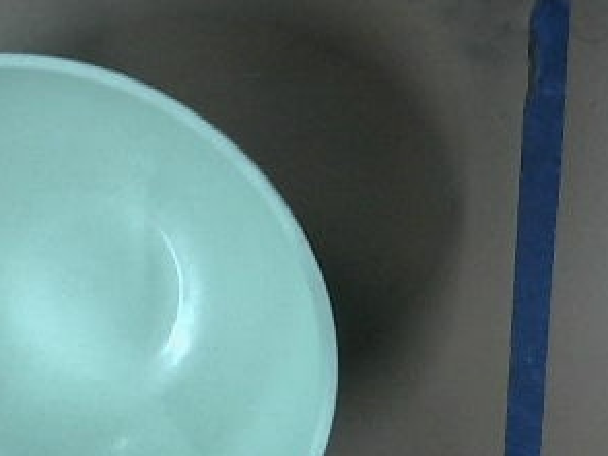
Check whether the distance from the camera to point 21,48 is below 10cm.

no

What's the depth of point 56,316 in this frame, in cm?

About 25.7cm.

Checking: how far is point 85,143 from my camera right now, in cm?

23.6cm or so.

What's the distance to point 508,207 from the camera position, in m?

It's about 0.249m away.

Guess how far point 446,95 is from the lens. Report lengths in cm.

Its depth is about 24.2cm.

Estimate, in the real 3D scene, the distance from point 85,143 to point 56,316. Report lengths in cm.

Around 5.1cm.

